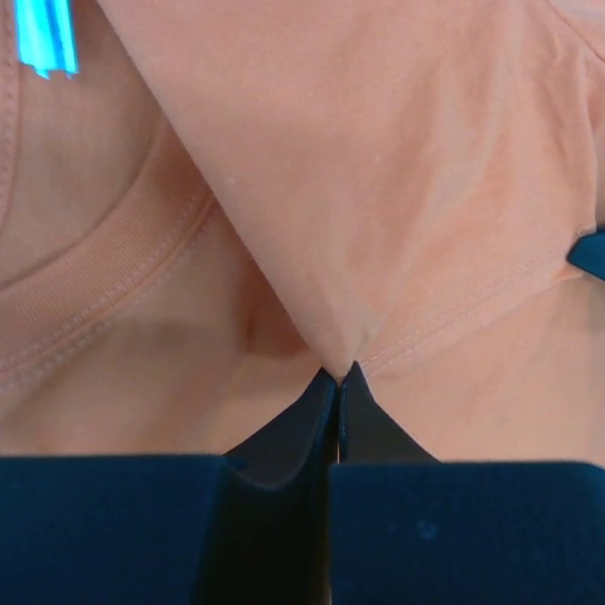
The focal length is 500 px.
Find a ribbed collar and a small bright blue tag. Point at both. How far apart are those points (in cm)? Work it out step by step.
Ribbed collar: pixel (81, 271), depth ≈ 14.0 cm
Small bright blue tag: pixel (46, 35), depth ≈ 11.7 cm
Offset across the image ≈ 5.5 cm
Depth offset = 14.0 - 11.7 = 2.3 cm
Distance = sqrt(offset across the image^2 + depth offset^2) = sqrt(5.5^2 + 2.3^2) = 6.0 cm
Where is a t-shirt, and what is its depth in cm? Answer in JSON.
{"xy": [371, 189], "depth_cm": 16.2}
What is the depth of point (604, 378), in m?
0.259
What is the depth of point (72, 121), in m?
0.131
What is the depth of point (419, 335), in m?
0.189
